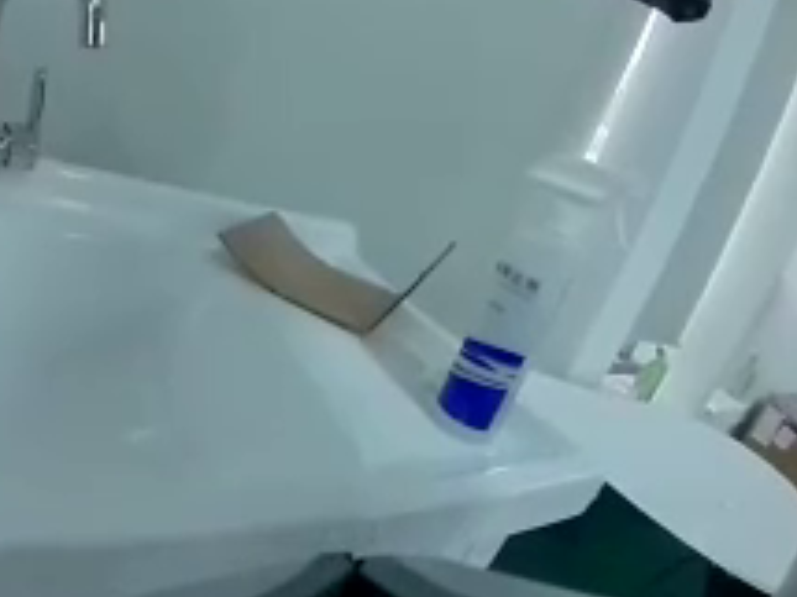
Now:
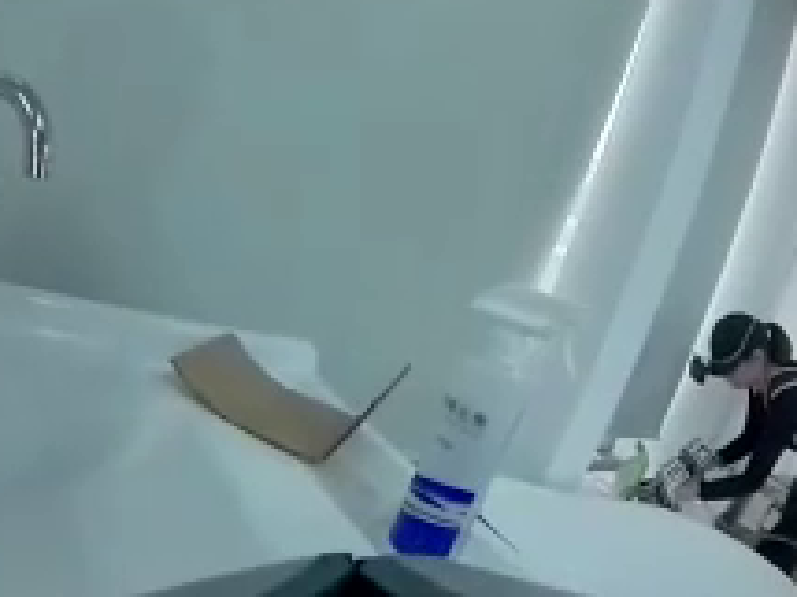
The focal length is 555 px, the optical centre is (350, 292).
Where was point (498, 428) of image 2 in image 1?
[550, 293]
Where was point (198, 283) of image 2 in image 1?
[238, 165]
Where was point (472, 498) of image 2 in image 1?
[519, 365]
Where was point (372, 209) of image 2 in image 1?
[411, 94]
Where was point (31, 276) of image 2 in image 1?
[81, 151]
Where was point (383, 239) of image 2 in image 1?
[421, 125]
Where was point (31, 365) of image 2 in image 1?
[83, 239]
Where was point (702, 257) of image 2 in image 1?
[738, 161]
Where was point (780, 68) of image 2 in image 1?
out of view
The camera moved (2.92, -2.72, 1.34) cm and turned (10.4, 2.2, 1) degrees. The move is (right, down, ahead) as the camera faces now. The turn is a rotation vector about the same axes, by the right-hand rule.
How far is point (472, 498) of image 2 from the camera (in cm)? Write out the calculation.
In image 1: (519, 365)
Lens distortion: too large to triangulate
Estimated depth ≈ 41.4 cm
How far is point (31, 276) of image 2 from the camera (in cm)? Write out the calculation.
In image 1: (81, 151)
Lens distortion: too large to triangulate
Estimated depth ≈ 75.0 cm
